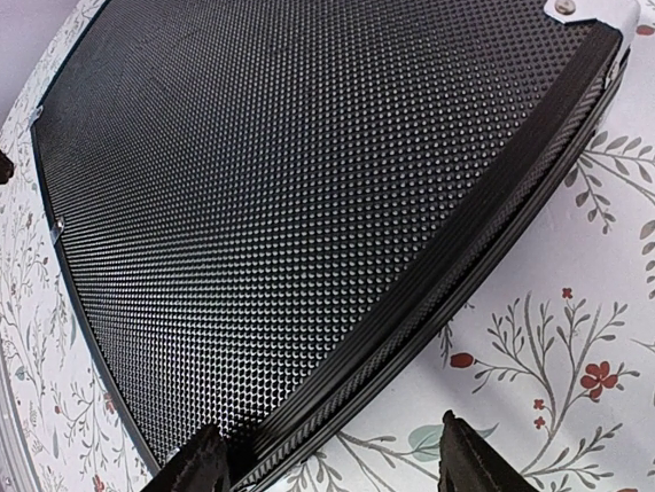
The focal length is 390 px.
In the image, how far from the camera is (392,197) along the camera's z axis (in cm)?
8.8

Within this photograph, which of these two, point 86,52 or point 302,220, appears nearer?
point 302,220

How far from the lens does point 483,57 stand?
0.085 meters

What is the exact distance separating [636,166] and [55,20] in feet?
2.610

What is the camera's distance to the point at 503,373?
12.3 centimetres

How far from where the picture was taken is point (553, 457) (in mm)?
108

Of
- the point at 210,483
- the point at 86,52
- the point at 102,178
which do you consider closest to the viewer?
the point at 210,483

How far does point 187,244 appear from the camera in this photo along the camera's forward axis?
115 mm

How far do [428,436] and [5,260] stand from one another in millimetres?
482

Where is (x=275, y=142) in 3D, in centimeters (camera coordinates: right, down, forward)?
(-1.5, -2.9, 10.8)

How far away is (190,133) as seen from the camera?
12.6 cm

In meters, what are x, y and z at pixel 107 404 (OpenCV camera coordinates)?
(-0.145, 0.105, 0.216)

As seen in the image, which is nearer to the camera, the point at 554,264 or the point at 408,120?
the point at 408,120

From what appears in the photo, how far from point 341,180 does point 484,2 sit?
65mm

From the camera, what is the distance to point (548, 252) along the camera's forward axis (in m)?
0.124

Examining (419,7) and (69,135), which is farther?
(69,135)

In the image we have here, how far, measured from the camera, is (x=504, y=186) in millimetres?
77

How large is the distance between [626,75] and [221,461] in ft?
0.649

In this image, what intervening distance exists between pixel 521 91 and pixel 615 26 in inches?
1.29

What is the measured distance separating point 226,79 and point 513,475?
14.0 cm

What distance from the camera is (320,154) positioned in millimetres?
100

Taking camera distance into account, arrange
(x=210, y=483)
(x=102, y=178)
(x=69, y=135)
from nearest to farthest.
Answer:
(x=210, y=483)
(x=102, y=178)
(x=69, y=135)

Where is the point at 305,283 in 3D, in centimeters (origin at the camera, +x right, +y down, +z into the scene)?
(-0.5, 0.9, 9.4)
